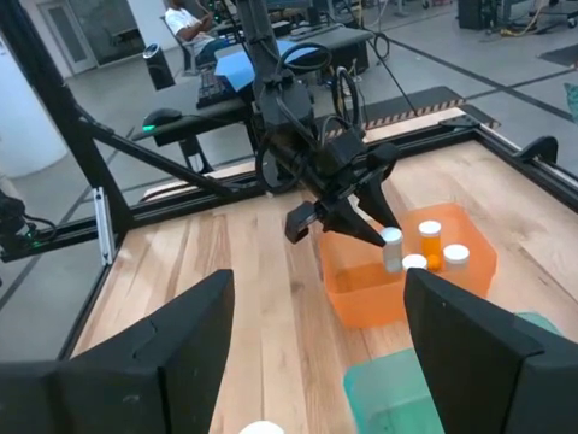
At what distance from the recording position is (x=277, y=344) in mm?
472

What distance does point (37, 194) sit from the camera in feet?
11.62

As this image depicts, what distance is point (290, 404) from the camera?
1.315ft

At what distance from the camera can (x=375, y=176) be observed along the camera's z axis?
499mm

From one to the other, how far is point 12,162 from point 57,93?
394.4 cm

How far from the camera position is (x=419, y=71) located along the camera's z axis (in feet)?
13.85

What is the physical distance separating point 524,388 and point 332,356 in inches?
15.84

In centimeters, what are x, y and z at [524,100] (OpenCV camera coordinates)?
(182.0, -89.9, 304.4)

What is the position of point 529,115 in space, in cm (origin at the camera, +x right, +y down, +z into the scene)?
(172.4, -73.1, 282.6)

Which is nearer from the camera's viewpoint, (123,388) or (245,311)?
(123,388)

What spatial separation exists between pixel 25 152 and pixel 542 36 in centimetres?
551.0

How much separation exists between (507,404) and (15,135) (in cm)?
462.5

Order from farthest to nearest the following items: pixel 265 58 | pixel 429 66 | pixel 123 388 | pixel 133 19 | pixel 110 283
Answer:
pixel 133 19, pixel 429 66, pixel 110 283, pixel 265 58, pixel 123 388

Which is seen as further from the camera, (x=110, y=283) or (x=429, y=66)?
(x=429, y=66)

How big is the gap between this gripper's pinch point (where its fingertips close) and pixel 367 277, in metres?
0.43

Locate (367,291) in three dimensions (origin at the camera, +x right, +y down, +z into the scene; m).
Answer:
(0.088, 0.083, 0.438)

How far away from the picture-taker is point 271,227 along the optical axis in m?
0.69

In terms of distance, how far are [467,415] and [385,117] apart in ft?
11.59

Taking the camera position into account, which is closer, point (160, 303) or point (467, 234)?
point (467, 234)

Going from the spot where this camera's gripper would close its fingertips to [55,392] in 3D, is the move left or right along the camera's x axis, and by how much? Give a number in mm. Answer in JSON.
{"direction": "left", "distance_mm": 32}

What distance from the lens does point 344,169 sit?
48.0 cm

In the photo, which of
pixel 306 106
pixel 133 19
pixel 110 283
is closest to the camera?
pixel 306 106

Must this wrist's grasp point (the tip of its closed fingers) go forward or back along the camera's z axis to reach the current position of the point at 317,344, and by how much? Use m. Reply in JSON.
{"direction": "forward", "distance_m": 0.349}

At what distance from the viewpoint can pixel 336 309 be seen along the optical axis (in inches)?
17.92

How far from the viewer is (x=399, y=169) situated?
754 millimetres

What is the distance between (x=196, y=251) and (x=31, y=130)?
13.198ft

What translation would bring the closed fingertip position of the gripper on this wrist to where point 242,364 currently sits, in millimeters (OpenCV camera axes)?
(-63, 155, 348)
